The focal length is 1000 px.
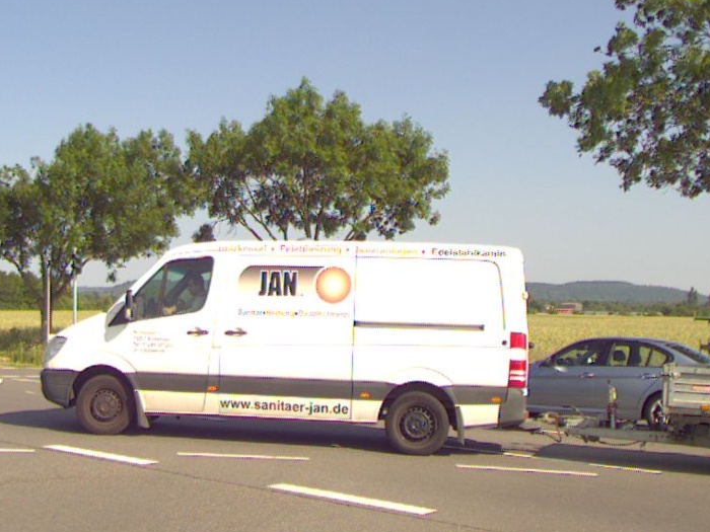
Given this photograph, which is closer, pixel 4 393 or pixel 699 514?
pixel 699 514

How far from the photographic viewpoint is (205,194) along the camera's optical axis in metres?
35.2

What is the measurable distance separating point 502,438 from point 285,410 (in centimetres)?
296

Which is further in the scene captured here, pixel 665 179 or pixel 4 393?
pixel 665 179

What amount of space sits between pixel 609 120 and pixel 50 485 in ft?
79.1

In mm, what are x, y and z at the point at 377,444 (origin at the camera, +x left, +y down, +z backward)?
(-239, 1929, -11296)

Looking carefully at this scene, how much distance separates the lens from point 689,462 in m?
11.1

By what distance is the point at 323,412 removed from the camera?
37.0 ft

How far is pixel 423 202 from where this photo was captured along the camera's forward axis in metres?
36.5

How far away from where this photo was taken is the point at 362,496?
794 centimetres

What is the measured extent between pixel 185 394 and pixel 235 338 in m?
0.88

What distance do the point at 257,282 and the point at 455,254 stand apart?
224 cm

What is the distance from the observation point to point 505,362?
1112cm

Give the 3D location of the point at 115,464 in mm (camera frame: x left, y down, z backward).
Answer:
(2176, 1728, -8779)

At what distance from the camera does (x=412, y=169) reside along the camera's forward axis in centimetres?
3462

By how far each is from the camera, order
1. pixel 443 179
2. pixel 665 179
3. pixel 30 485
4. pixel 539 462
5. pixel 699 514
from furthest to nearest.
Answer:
pixel 443 179
pixel 665 179
pixel 539 462
pixel 699 514
pixel 30 485

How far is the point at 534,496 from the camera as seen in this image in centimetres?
841

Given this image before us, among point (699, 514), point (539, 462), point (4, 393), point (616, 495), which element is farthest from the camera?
point (4, 393)

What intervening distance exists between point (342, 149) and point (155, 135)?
39.0 feet

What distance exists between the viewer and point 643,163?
1155 inches

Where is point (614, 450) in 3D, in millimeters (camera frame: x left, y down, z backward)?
(-2907, 2041, -11820)

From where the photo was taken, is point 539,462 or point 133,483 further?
point 539,462

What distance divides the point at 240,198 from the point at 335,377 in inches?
1021
